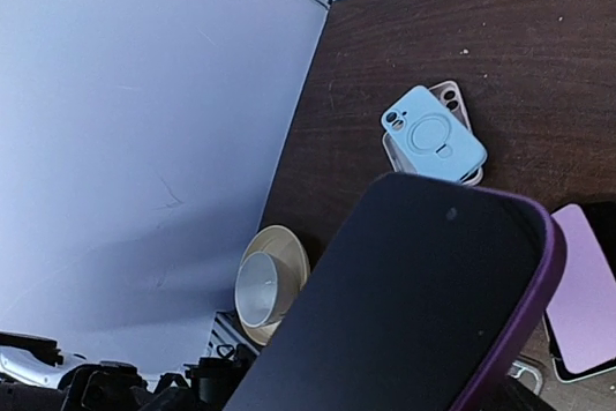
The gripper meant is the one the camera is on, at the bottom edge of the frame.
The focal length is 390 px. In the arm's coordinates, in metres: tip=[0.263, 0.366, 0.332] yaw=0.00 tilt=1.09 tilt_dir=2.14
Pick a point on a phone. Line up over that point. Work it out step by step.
Phone: at (590, 327)
Spot straight below the gripper: (582, 353)
Offset right in the picture ≈ 0.009 m
Offset up in the picture ≈ 0.022 m
Picture right, in the arm's axes = (cos(yaw), sin(yaw)) = (cos(0.00), sin(0.00)) = (1.000, 0.000)
Picture up, in the arm's axes = (-sin(yaw), cos(yaw)) = (0.000, 1.000)
Move = offset right × picture right + offset up × picture up = 0.009 × (1.000, 0.000) + 0.022 × (0.000, 1.000) = (0.009, 0.022) m
Target = tip + move = (0.263, 0.366) + (0.009, 0.022) = (0.272, 0.388) m
Length of the move = √(0.009² + 0.022²) = 0.024 m
Lined up already (within 0.02 m)? 0.024 ≥ 0.02, so no
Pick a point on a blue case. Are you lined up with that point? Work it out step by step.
Blue case: at (441, 148)
Spot straight below the gripper: (582, 353)
Offset right in the picture ≈ -0.109 m
Offset up in the picture ≈ 0.240 m
Picture right, in the arm's axes = (cos(yaw), sin(yaw)) = (cos(0.00), sin(0.00)) = (1.000, 0.000)
Picture up, in the arm's axes = (-sin(yaw), cos(yaw)) = (0.000, 1.000)
Move = offset right × picture right + offset up × picture up = -0.109 × (1.000, 0.000) + 0.240 × (0.000, 1.000) = (-0.109, 0.240) m
Target = tip + move = (0.263, 0.366) + (-0.109, 0.240) = (0.154, 0.606) m
Length of the move = √((-0.109)² + 0.240²) = 0.264 m
Lined up (within 0.02 m)? 0.264 ≥ 0.02, so no
